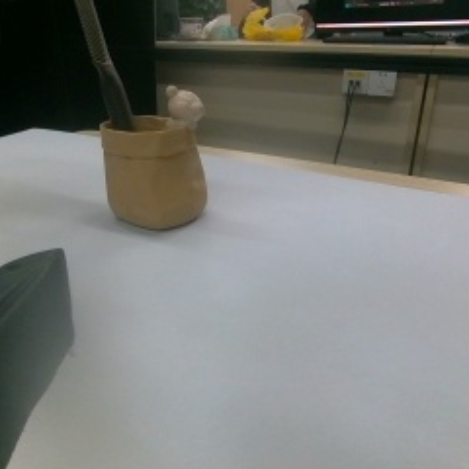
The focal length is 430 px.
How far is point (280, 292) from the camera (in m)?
0.261
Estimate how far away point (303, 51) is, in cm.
139.2
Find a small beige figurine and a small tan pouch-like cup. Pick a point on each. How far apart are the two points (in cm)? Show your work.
Small beige figurine: at (184, 104), depth ≈ 32.1 cm
Small tan pouch-like cup: at (157, 184), depth ≈ 32.2 cm
Gap across the image ≈ 6.4 cm
Depth gap = 32.2 − 32.1 = 0.1 cm
Total distance = √(gap across the image² + depth gap²) = √(6.4² + 0.1²) = 6.4 cm
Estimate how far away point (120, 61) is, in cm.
137.9
